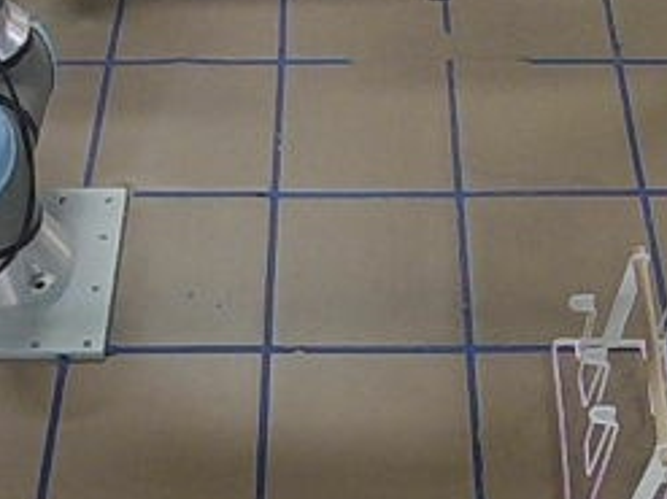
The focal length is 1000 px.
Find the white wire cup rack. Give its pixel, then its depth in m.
(627, 443), 1.115 m
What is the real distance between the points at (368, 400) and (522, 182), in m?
0.382
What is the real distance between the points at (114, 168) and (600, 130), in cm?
65.3
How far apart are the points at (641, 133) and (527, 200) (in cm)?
19.8
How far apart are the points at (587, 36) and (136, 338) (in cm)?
78.8
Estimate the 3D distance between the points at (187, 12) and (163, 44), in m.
0.074
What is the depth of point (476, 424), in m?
1.127
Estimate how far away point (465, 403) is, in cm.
114.3
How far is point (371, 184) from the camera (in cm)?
130.5
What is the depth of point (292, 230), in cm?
127.0
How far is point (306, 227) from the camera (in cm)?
127.0
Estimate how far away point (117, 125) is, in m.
1.354
